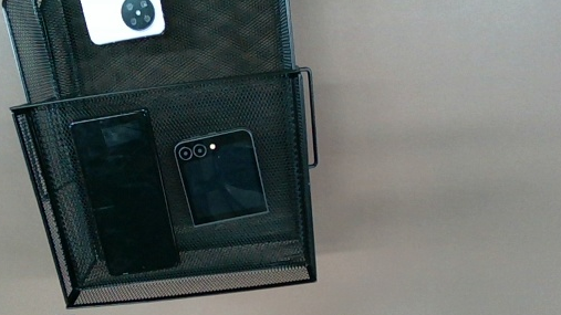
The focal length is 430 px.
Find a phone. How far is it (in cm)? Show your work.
Location: (115, 145)
Endpoints: (90, 201), (162, 186)
Size in the image = sqrt((162 - 90)^2 + (201 - 186)^2) = 74 px
Physical size ≈ 7.2 cm
Distance from the camera = focal length * physical size / size in the image = 430 * 7.2 / 74 = 41.8 cm
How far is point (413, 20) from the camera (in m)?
0.482
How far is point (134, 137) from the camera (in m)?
0.387
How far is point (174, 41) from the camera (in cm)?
48.9
